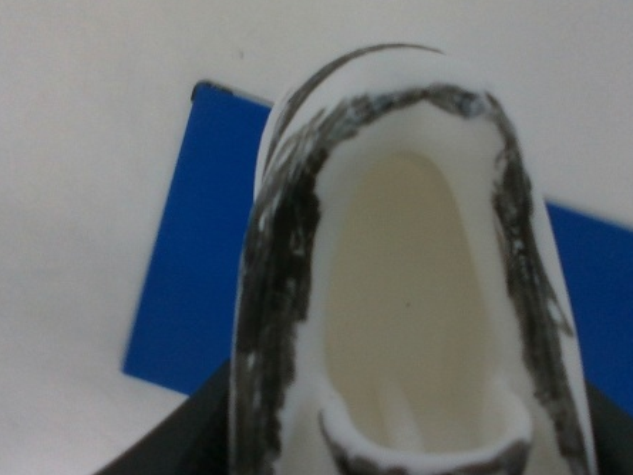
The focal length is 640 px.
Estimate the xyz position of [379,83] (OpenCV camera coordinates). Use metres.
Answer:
(0.009, -0.022, 0.093)

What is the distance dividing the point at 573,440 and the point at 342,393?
37mm

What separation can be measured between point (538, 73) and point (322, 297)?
125 millimetres

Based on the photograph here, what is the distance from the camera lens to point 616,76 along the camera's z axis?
19.0cm

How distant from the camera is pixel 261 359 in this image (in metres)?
0.096

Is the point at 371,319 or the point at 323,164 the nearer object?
the point at 323,164

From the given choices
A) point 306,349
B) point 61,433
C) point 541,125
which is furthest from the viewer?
point 61,433

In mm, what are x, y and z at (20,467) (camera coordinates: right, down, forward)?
(-105, 82, 238)

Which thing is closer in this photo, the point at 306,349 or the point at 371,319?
the point at 306,349

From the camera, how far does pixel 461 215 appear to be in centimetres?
10.7

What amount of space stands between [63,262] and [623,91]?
0.190 meters

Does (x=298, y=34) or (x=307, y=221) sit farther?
(x=298, y=34)

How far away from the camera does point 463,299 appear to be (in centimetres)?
11.2

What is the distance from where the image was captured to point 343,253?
11.5cm

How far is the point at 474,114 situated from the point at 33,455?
0.633 ft

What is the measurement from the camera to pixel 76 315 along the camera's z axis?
22.7cm

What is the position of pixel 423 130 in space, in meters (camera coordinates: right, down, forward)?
(0.016, -0.016, 0.097)

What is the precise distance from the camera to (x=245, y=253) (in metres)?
0.099

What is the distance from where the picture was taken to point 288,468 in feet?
0.269

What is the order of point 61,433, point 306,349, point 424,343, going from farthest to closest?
point 61,433, point 424,343, point 306,349

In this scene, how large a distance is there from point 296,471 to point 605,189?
15.3cm

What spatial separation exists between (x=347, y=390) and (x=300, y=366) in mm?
23

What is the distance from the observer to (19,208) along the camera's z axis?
22.5cm
